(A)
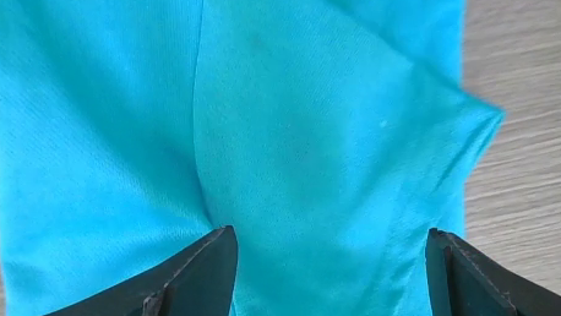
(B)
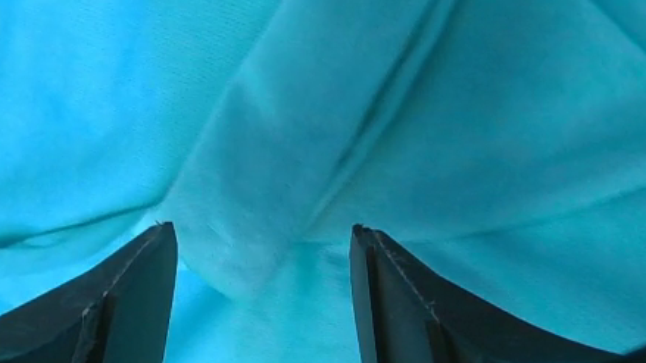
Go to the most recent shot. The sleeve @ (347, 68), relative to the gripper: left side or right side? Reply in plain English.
My answer: right.

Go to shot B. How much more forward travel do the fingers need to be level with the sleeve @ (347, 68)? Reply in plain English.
Close to 4.2 cm.

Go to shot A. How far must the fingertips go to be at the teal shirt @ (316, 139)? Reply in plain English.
The gap is 6.8 cm.

